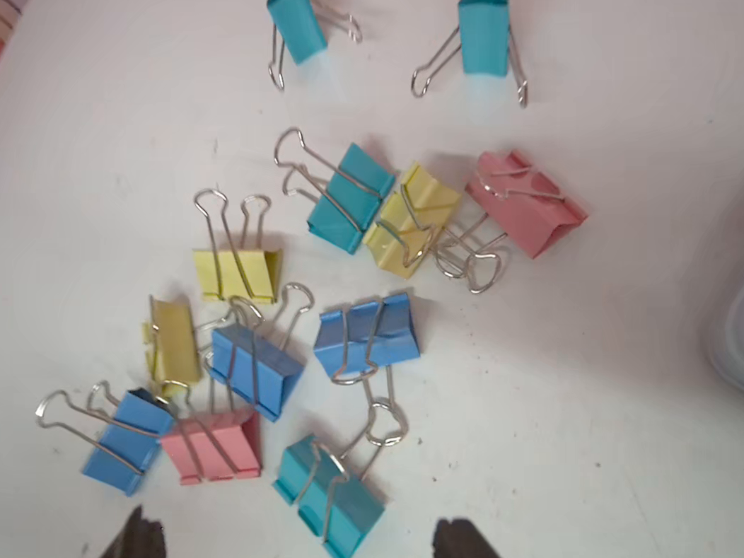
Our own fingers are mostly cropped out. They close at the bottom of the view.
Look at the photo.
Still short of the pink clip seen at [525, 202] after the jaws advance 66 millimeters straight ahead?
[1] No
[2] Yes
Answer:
[2]
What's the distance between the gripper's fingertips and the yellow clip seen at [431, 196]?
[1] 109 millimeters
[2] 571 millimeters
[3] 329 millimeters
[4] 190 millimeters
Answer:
[4]
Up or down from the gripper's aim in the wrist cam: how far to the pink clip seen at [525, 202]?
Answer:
14 millimeters up
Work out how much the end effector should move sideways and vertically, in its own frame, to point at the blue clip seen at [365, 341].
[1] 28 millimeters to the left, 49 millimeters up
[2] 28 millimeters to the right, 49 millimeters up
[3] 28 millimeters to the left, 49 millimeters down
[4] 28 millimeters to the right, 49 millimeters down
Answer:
[4]
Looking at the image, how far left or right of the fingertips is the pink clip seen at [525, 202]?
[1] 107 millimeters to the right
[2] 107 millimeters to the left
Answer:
[1]
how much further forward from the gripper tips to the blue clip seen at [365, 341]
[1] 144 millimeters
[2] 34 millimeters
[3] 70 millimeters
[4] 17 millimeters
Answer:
[1]
